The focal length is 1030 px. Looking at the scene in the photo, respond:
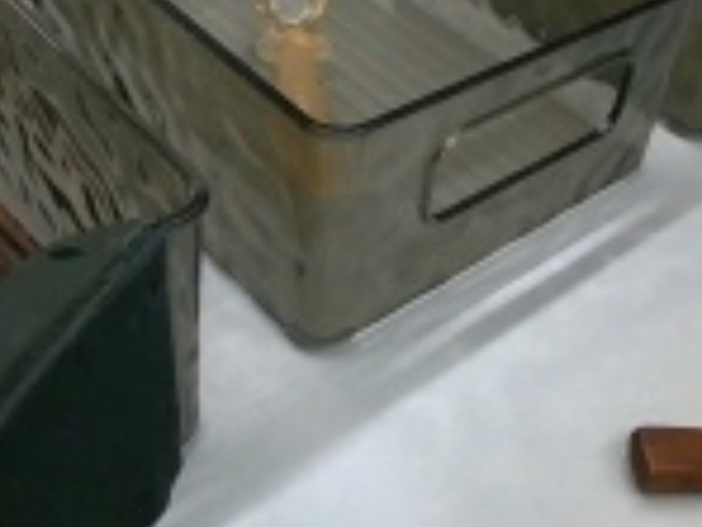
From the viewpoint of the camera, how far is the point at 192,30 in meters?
0.26

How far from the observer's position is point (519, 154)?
349mm

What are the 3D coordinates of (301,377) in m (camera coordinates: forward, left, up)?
(0.280, 0.012, -0.030)

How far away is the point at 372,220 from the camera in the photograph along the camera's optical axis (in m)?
0.26

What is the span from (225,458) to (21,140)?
10.7 cm

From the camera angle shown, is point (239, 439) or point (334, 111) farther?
point (334, 111)

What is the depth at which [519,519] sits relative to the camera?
0.823 ft

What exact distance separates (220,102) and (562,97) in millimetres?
156

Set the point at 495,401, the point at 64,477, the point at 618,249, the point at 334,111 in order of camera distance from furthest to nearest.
the point at 334,111 → the point at 618,249 → the point at 495,401 → the point at 64,477

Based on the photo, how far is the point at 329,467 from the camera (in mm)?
260

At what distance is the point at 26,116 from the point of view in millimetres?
284

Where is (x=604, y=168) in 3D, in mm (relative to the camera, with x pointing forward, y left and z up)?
(334, -85, 32)

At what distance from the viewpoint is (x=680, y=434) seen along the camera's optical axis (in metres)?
0.26

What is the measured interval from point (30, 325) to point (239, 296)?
0.22 m

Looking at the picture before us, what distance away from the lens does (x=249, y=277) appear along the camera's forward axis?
0.959ft

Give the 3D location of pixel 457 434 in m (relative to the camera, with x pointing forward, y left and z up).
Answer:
(0.269, -0.028, -0.044)

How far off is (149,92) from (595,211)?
0.482ft

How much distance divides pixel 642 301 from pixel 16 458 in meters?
0.26

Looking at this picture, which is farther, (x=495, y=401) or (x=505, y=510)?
(x=495, y=401)

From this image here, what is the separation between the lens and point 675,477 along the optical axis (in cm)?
25.2

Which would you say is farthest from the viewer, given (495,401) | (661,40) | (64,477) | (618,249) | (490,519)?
(618,249)

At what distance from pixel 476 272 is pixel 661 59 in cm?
8.8
